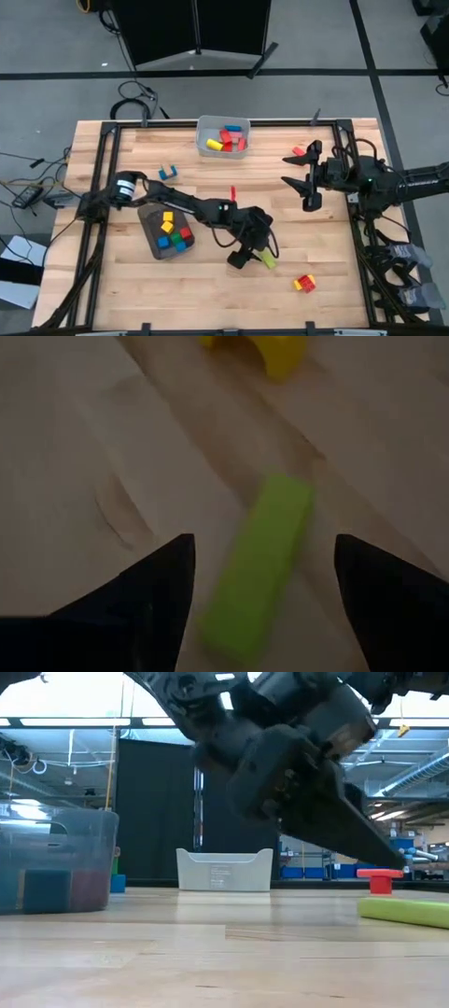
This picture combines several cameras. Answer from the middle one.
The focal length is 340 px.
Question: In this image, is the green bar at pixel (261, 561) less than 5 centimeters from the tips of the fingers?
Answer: Yep.

